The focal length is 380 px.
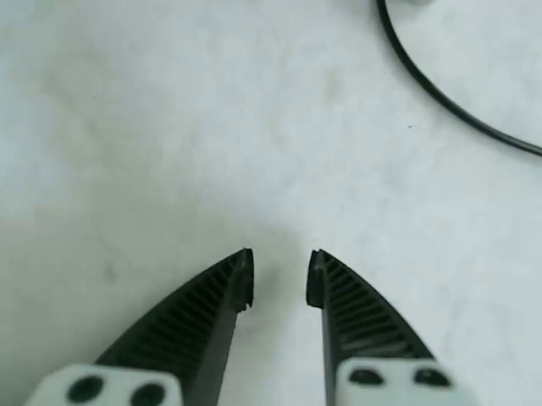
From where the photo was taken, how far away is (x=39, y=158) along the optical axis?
6.28 inches

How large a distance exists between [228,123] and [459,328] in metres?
0.127

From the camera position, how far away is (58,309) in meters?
0.154

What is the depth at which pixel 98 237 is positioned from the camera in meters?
0.157

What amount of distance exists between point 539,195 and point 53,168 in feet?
0.665

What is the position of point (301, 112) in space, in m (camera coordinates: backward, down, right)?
(-0.165, -0.037, 0.015)

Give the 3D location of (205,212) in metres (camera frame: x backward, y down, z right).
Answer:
(-0.159, 0.006, -0.025)

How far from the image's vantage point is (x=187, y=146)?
162 millimetres

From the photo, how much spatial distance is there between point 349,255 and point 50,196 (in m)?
0.125

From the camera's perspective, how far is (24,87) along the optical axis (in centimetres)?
16.2

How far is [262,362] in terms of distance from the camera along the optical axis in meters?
0.153

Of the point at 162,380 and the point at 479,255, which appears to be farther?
the point at 479,255

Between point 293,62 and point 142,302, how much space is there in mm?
118

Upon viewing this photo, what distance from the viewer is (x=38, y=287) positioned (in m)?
0.154

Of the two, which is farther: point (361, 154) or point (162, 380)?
point (361, 154)

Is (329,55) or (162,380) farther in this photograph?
(329,55)

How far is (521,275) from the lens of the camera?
0.526 ft
